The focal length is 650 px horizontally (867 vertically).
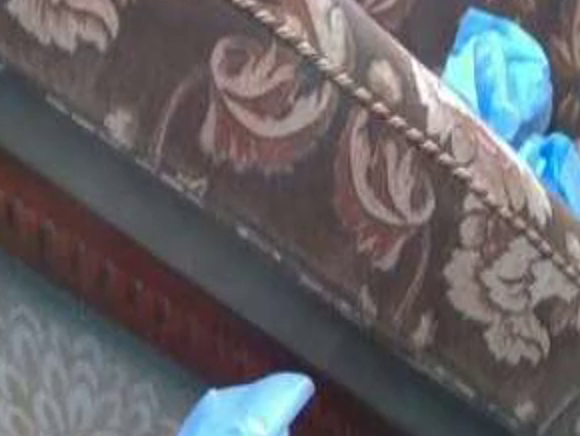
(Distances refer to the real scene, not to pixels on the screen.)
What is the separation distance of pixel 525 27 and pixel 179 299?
0.974 metres

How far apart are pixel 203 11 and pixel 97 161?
0.196 meters

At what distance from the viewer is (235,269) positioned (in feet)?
2.681

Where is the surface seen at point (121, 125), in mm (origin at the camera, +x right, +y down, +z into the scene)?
(-168, -69, 646)

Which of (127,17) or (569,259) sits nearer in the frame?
(127,17)

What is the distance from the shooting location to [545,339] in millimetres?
851

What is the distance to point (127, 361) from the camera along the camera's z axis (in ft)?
3.001

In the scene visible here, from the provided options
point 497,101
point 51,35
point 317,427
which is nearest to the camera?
point 51,35

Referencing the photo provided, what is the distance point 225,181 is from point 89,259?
204 millimetres

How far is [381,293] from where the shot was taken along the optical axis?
76.2cm

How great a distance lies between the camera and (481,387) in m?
0.836

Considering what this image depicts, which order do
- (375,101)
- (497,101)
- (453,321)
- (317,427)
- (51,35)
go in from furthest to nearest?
1. (497,101)
2. (317,427)
3. (453,321)
4. (375,101)
5. (51,35)

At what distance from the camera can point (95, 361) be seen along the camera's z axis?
2.858 ft

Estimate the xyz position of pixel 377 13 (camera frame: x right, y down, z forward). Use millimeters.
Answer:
(167, -297, 1315)

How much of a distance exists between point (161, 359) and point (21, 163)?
1.102ft

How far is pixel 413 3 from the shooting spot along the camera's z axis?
1328 mm

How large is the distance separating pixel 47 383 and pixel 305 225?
356mm

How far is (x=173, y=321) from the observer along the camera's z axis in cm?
81.5

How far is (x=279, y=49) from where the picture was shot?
67.1 cm

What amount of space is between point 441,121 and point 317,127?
162 millimetres

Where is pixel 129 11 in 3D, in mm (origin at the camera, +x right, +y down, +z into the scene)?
(-152, -146, 620)

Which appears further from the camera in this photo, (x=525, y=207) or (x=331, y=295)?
(x=525, y=207)

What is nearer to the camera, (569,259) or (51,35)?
(51,35)
